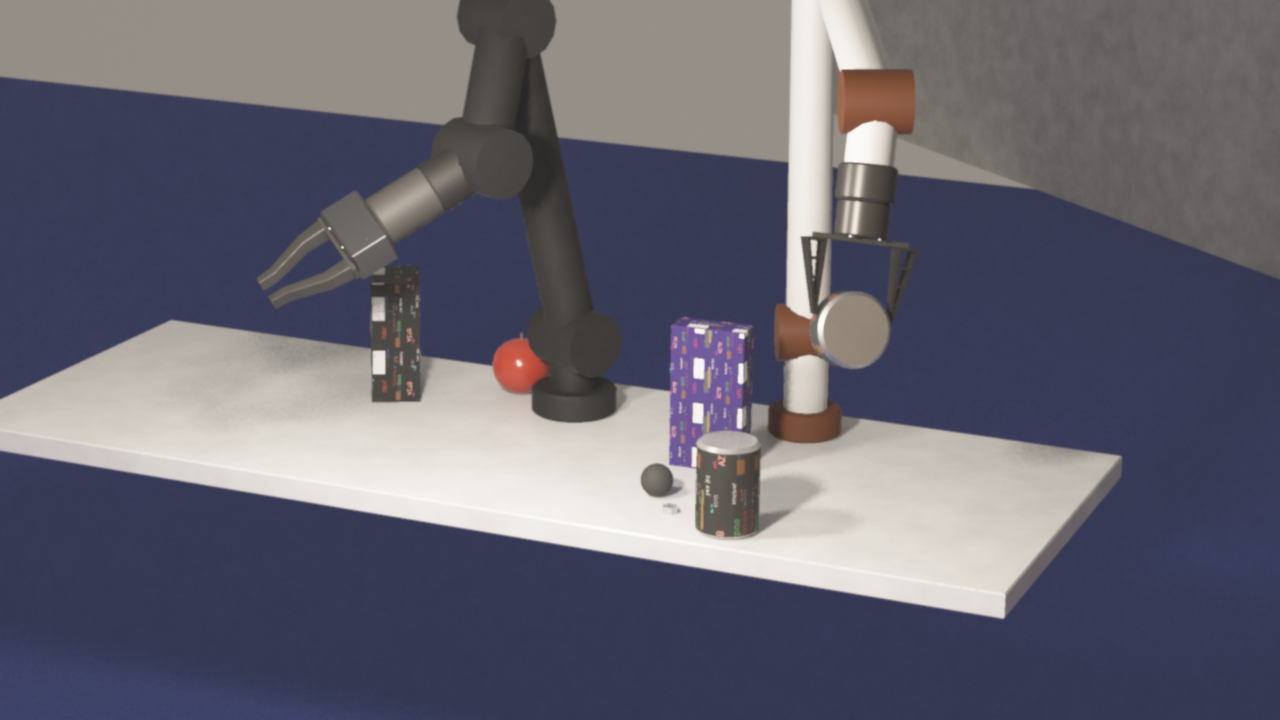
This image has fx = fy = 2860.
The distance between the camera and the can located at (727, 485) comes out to 3.26m.
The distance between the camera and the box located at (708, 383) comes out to 3.48m.
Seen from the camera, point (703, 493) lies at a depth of 3.27m.
